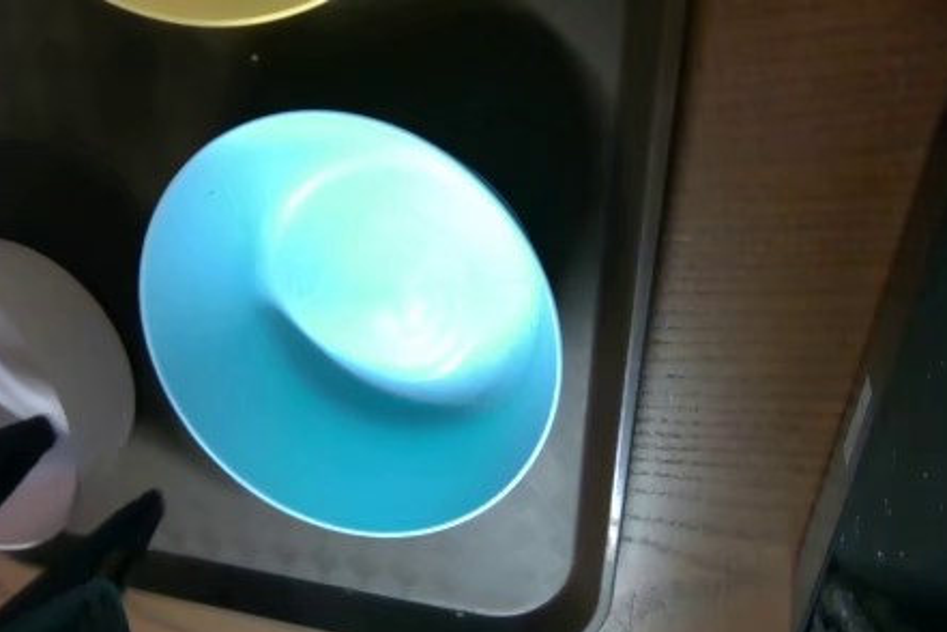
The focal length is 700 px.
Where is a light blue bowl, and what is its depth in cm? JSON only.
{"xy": [379, 463], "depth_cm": 22.8}
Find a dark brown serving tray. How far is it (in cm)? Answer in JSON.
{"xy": [91, 93], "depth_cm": 22.3}
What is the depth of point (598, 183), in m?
0.194
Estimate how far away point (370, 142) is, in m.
0.196
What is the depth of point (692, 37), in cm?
17.4
